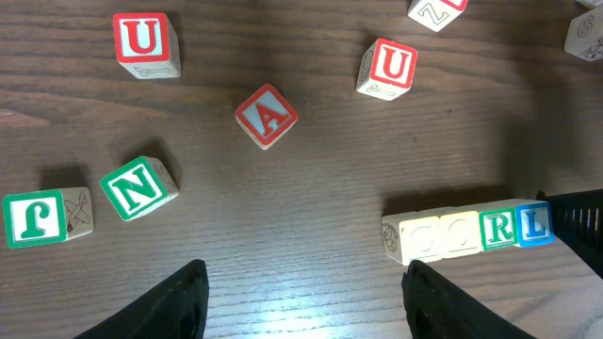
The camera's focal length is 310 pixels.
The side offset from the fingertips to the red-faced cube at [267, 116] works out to 0.022 meters left.
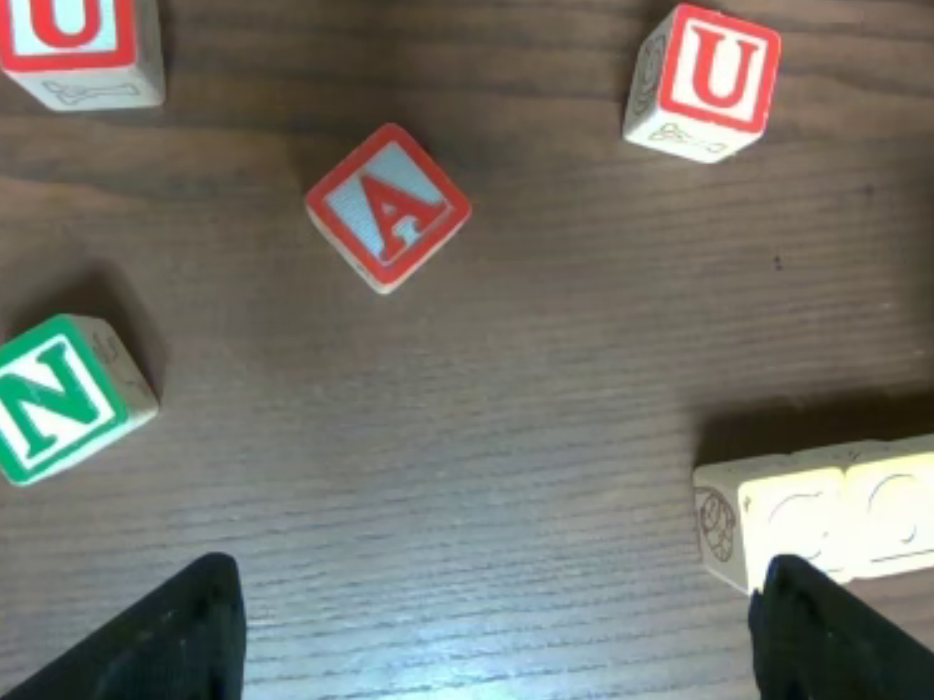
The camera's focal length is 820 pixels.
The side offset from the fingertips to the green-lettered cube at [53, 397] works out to 0.098 meters left.
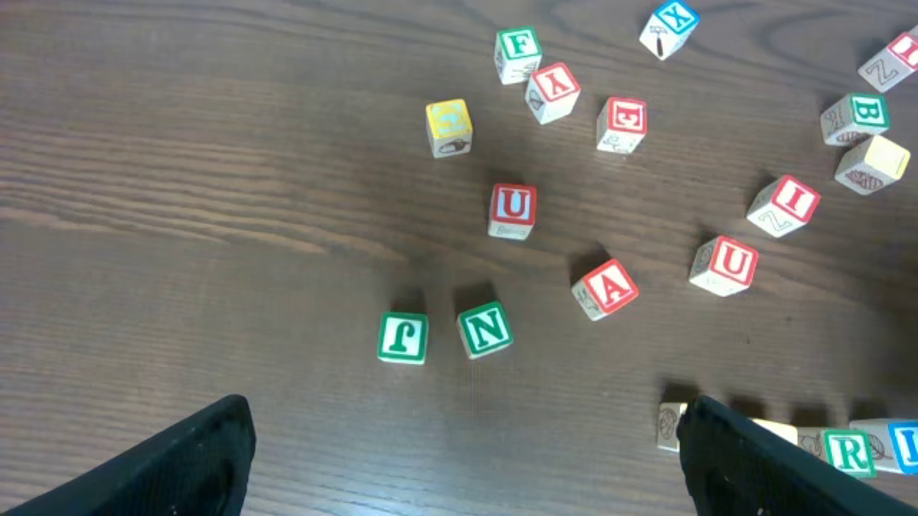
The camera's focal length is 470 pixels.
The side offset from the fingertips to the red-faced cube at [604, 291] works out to 0.097 meters right.
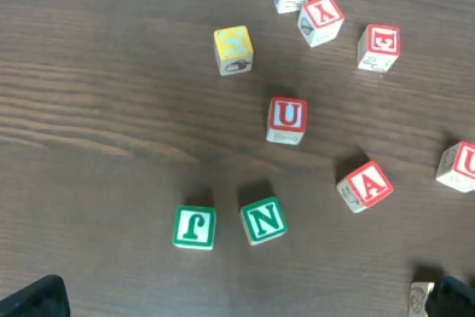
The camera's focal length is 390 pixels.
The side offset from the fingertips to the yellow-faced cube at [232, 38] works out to 0.010 meters left.
